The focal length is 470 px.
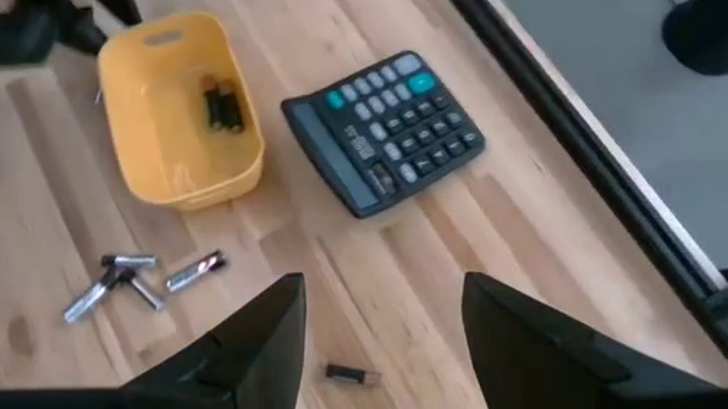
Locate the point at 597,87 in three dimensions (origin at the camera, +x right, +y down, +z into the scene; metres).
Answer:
(0.709, -0.357, 1.455)

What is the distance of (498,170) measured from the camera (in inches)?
16.46

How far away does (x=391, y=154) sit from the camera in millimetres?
385

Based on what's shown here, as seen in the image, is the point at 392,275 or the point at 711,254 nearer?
the point at 392,275

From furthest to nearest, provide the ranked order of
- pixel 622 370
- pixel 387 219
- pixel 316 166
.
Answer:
1. pixel 387 219
2. pixel 316 166
3. pixel 622 370

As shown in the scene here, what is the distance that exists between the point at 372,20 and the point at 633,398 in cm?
45.0

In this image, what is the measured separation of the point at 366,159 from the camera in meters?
0.382

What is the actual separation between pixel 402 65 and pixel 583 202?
0.198m

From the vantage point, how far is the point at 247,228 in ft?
1.281

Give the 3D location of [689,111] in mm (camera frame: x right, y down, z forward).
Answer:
(983, -281, 1450)

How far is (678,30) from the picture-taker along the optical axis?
149.1 cm

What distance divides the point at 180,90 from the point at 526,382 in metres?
0.418

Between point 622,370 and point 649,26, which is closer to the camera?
point 622,370

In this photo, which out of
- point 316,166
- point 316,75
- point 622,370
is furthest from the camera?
point 316,75

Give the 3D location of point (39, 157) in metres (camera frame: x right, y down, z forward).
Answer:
(-0.286, -0.041, 0.398)

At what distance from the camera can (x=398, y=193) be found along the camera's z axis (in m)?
0.378

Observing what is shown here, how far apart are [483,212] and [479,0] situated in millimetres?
209

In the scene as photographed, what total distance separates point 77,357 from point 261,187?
0.650 ft

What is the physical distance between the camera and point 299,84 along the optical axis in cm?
43.3

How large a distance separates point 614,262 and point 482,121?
0.165 metres

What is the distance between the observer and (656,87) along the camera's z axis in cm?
146.8

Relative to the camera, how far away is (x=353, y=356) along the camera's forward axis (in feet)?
1.201

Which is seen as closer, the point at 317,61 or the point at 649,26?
the point at 317,61
